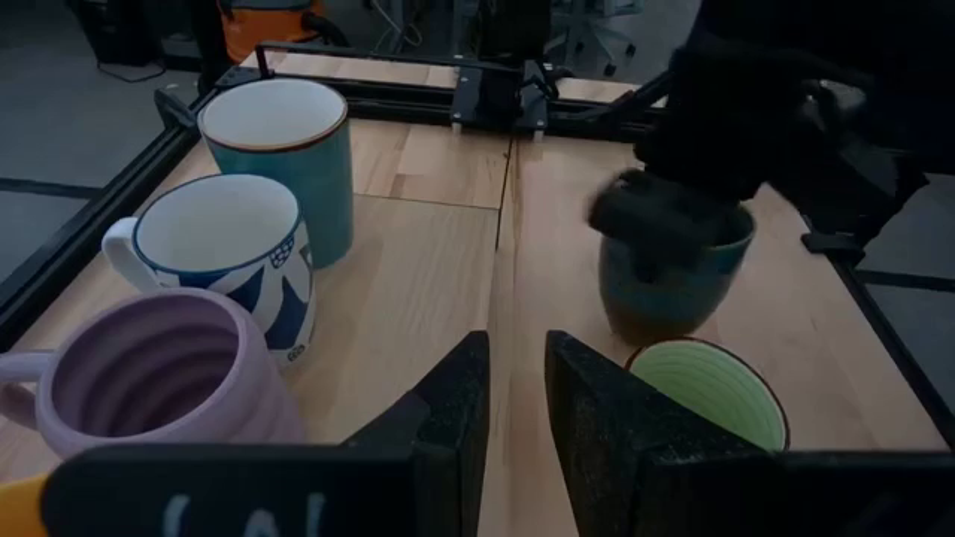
- If the two vertical halves of the frame changed places, would the teal mug @ (273, 126) be found to the left of the centre line?
[a] no [b] yes
- a
- To line up the gripper with the white patterned mug @ (217, 239), which way, left or right, should the gripper be moved in the camera's view?
[a] right [b] left
- b
